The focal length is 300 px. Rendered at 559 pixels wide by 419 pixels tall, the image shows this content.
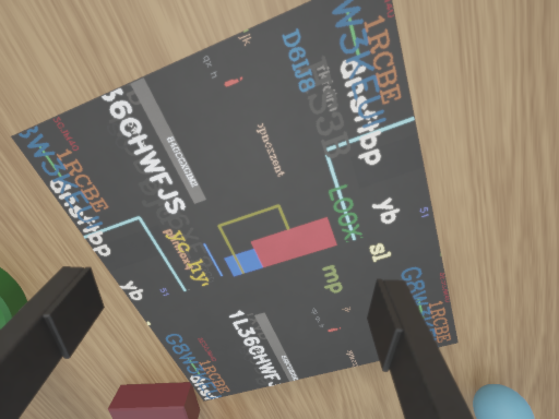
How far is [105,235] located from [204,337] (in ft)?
0.34

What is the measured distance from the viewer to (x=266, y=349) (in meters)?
0.23

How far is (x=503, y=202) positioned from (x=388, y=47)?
0.15 metres

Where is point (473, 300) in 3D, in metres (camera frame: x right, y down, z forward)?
(0.161, 0.076, 0.251)

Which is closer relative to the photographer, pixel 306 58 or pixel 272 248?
pixel 306 58

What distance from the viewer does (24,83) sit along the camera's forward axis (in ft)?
0.62

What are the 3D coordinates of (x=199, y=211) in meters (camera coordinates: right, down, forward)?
(-0.050, 0.001, 0.187)

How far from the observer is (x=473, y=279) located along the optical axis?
0.795 ft

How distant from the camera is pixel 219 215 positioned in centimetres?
18.8

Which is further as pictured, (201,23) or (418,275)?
(418,275)

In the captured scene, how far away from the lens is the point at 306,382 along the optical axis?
29.8 centimetres

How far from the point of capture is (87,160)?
17.6 cm

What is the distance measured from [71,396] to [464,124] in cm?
43.7

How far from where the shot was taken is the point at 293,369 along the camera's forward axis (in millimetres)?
243

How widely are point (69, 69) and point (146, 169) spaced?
0.08 meters

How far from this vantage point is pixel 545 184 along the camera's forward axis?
208mm

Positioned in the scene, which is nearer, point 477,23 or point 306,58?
point 306,58
